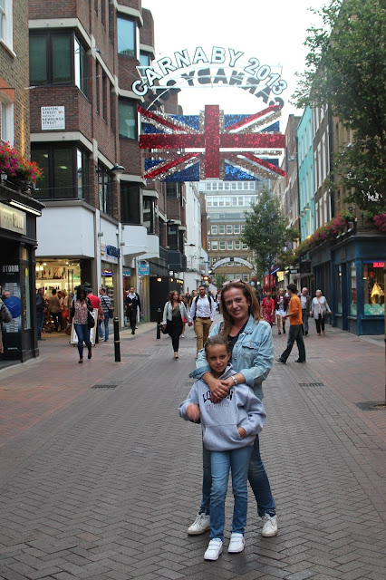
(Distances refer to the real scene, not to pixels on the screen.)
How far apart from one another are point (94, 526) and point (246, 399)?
1.58 meters

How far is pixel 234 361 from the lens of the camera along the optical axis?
14.1ft

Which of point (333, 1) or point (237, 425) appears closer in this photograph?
point (237, 425)

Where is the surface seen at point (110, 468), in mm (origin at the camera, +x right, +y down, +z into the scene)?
(-781, 1696, 6430)

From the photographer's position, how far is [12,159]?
14.0 metres

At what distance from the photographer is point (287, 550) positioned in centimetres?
424

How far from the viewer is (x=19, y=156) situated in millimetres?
14562

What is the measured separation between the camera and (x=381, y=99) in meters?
12.0

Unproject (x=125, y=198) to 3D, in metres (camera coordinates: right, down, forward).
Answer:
(-3.20, -4.32, 32.00)

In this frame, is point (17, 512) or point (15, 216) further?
point (15, 216)

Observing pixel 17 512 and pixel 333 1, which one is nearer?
pixel 17 512

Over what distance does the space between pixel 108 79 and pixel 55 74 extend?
18.7 ft

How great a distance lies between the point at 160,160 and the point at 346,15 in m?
9.38

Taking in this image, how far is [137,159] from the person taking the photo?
1252 inches

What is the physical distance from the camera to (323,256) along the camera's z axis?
3394 cm

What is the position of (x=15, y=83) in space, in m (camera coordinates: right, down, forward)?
(-4.26, -4.95, 16.22)

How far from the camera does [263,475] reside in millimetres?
4422

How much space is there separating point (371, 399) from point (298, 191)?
4374cm

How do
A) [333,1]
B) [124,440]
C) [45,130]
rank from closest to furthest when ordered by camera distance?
[124,440], [333,1], [45,130]

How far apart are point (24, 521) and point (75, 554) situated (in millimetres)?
831

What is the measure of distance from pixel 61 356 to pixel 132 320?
29.9ft

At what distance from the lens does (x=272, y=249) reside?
5709 centimetres

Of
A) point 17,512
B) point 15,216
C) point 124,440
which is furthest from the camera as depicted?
point 15,216
